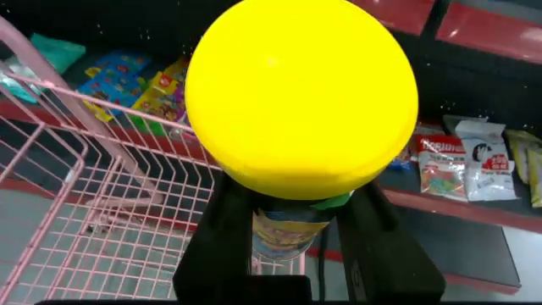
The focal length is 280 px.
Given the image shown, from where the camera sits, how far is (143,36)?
72.8cm

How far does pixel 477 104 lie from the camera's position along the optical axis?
0.804m

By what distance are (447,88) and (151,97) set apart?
0.790 meters

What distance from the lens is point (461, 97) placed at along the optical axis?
78.9 cm

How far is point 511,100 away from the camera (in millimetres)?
782

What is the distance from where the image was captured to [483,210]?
69.2 cm

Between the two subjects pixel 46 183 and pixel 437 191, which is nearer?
pixel 437 191

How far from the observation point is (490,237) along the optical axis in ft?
3.672

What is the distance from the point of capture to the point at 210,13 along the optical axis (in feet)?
2.168

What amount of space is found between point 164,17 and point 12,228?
92.4 cm

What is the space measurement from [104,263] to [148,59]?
678mm

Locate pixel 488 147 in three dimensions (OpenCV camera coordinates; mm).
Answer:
(566, -27, 729)

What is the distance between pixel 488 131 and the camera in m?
0.755

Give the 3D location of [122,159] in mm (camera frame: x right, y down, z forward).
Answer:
(-290, 3, 519)

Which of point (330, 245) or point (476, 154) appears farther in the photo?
point (330, 245)

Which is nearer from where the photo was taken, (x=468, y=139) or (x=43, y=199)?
(x=468, y=139)

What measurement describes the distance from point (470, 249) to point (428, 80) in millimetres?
742

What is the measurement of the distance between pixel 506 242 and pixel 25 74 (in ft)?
5.509

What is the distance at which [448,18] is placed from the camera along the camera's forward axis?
12.31 inches

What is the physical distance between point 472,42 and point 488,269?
3.570 feet

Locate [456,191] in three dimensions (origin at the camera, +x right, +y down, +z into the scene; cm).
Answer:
(45.0, 8.2, 68.1)
